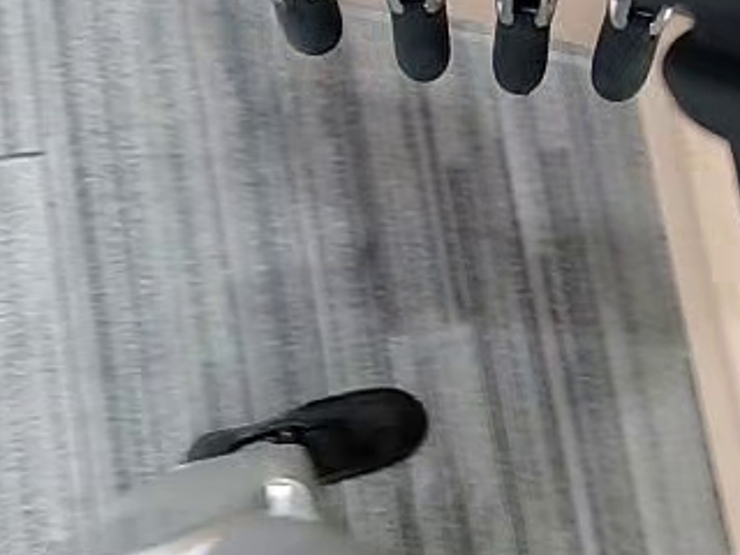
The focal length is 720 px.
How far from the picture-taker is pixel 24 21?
0.602 meters

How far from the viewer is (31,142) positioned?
1.943 ft

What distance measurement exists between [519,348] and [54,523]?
1.232 feet

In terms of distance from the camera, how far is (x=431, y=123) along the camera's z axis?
0.633m

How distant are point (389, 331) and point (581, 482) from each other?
213 mm

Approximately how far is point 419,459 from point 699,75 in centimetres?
56.8

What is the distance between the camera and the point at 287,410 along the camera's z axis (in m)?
0.593

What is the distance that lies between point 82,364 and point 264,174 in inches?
7.78

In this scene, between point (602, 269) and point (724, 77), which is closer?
point (724, 77)

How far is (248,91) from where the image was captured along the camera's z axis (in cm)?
61.6

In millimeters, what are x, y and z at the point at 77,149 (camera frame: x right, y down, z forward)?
(-222, -100, 596)

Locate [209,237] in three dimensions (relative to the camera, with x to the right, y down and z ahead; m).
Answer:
(-0.125, -0.033, 0.600)

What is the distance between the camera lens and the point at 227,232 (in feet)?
1.975

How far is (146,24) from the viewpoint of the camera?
613mm

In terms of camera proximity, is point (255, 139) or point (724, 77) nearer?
point (724, 77)

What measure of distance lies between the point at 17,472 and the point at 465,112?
1.467 feet

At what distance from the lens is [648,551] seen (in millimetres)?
619

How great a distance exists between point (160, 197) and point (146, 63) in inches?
4.36

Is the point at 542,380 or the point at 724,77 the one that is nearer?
the point at 724,77

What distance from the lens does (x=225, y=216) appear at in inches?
23.74

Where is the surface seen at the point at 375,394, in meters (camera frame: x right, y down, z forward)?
(0.006, 0.095, 0.599)
